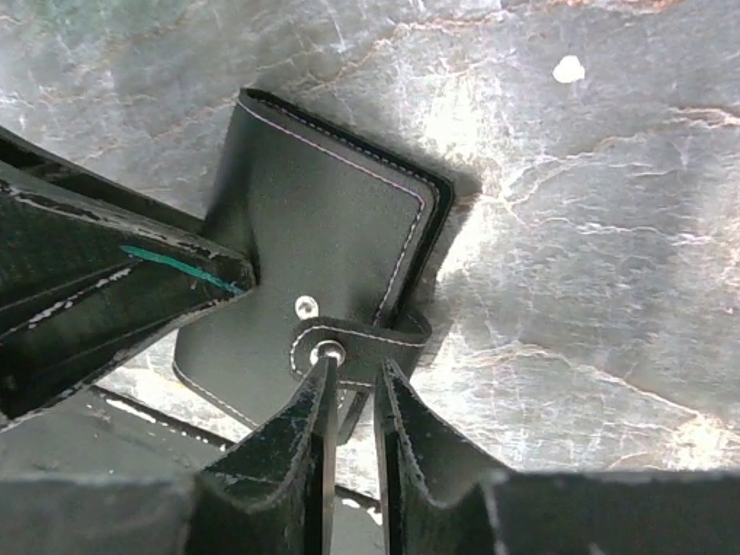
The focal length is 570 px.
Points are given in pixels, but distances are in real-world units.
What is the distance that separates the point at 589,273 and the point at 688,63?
55mm

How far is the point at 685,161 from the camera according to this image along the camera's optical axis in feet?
0.457

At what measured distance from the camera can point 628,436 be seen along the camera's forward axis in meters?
0.160

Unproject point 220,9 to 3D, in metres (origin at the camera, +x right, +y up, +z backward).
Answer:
(-0.049, 0.088, -0.189)

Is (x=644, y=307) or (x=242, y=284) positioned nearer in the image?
(x=644, y=307)

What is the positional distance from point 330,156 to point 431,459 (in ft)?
0.343

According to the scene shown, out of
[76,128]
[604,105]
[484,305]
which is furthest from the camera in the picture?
[76,128]

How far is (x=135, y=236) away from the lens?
0.158m

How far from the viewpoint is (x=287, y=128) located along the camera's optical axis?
0.557ft

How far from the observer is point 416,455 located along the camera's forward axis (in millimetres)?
85

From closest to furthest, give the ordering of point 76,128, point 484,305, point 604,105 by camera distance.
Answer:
point 604,105 < point 484,305 < point 76,128

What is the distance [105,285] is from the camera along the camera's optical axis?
0.515 feet

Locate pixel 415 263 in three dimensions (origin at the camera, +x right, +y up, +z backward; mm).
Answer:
(13, 4, -166)

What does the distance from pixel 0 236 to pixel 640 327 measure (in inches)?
6.51

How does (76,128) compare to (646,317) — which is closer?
(646,317)

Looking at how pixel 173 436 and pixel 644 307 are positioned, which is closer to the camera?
pixel 644 307

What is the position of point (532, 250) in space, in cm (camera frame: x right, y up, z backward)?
(4.6, 0.7, -16.1)

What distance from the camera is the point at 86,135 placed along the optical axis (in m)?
0.232

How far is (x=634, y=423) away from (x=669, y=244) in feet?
0.168

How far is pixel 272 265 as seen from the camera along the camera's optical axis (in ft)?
0.598

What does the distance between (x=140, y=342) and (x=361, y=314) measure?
0.066 m

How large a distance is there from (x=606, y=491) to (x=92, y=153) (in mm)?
245

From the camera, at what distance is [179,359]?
0.212 m
